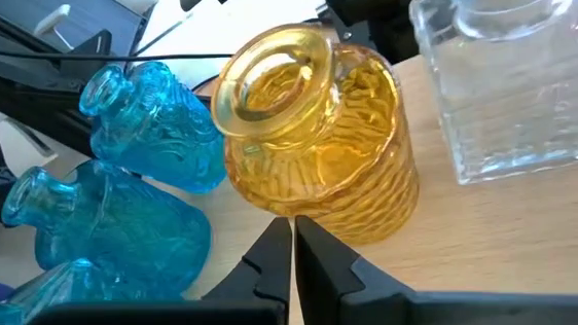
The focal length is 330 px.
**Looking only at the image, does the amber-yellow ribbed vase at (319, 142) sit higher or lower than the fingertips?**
In the image, the amber-yellow ribbed vase at (319, 142) appears higher than the fingertips.

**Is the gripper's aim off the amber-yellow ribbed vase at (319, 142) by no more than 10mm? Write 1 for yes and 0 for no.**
0

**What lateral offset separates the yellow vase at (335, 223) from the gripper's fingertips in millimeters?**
22mm right, more or less.

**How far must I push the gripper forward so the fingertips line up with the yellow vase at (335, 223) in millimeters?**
29mm from the fingertips.

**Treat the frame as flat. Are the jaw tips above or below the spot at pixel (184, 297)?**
The jaw tips appear above the spot at pixel (184, 297) in the frame.

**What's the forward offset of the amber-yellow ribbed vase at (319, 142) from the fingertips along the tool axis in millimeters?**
22mm in the pointing direction.

